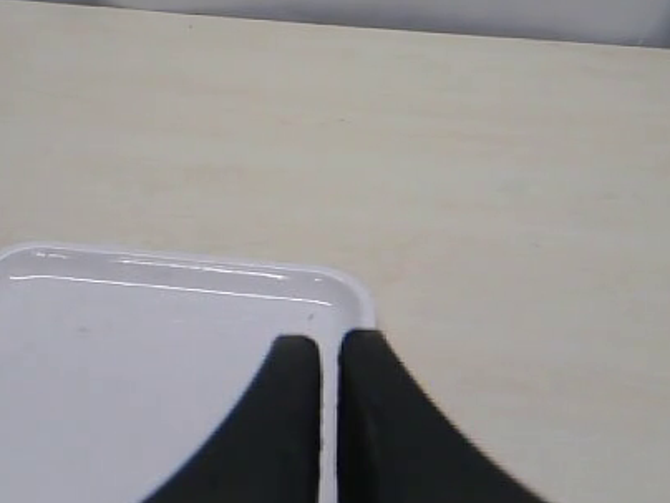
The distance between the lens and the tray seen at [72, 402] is 36 centimeters.
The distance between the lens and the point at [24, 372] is 37 centimeters.
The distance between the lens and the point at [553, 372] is 39 centimeters.
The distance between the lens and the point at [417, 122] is 55 centimeters.
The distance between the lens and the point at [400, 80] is 60 centimeters.
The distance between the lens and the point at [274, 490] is 7 centimeters.
